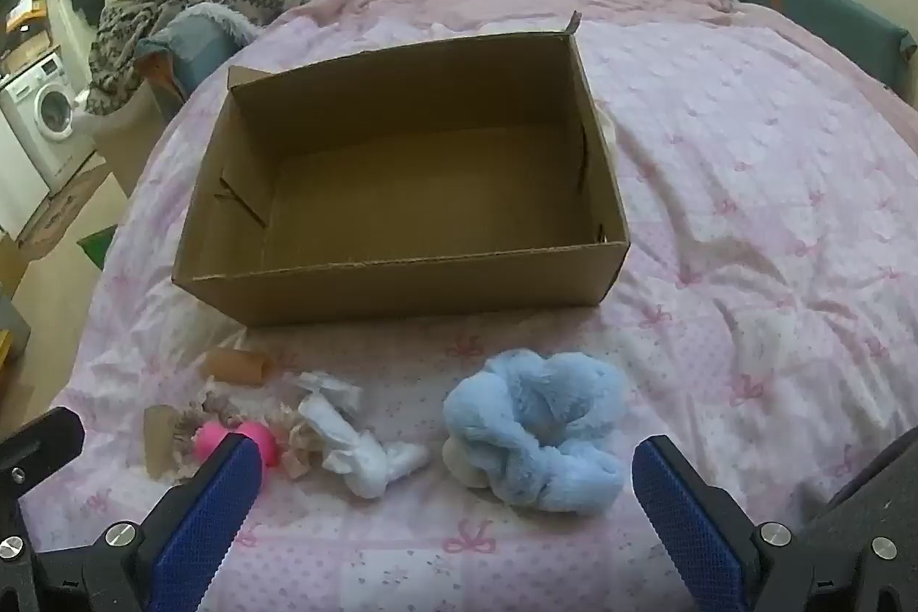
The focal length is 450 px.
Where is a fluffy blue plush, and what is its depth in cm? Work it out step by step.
Pixel: (534, 438)
Endpoints: (530, 509), (538, 354)
Apparent size = √((538 - 530)² + (509 - 354)²) = 155 px
Actual size ≈ 7.5 cm
Depth = focal length × actual size / apparent size = 450 × 7.5 / 155 = 21.8 cm
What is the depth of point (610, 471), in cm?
18.7
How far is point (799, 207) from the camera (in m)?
0.334
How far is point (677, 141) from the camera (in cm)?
43.1
